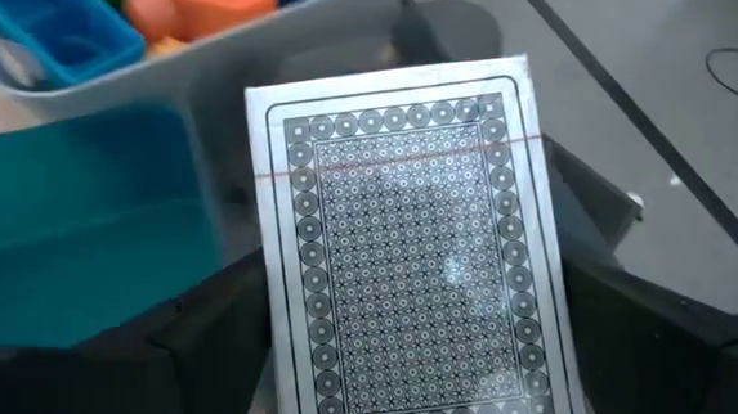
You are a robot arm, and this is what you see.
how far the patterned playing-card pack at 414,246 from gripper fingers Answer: 1.8 cm, roughly.
